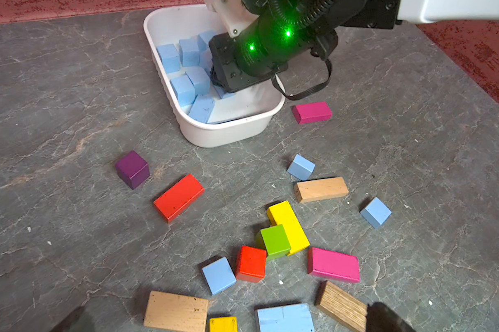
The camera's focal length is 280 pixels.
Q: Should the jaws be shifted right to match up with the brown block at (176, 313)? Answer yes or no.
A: no
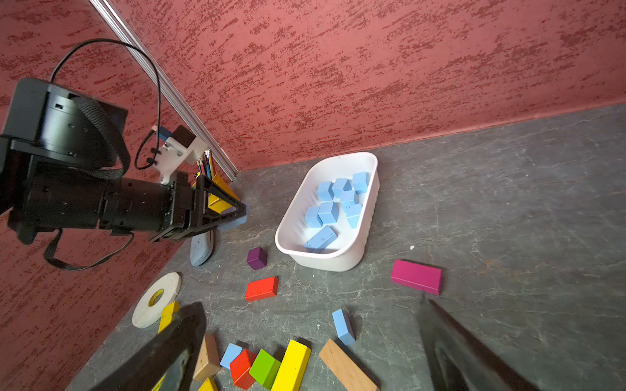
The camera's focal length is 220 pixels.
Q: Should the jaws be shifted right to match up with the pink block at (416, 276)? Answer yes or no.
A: yes
